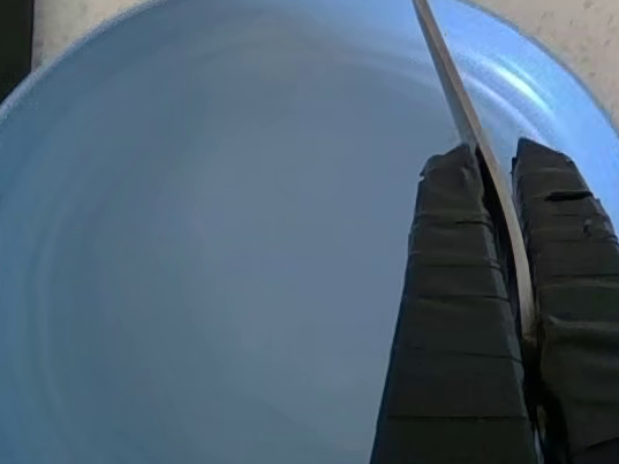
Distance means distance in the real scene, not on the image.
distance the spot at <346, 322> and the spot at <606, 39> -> 155 mm.
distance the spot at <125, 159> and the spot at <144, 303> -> 46 mm.
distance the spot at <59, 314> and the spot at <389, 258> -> 95 mm.
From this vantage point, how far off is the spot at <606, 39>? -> 278 mm.
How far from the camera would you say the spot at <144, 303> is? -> 231 mm.
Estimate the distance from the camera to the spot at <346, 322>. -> 227 mm.
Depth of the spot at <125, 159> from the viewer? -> 245 mm.
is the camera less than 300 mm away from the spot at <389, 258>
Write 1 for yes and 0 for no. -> 1
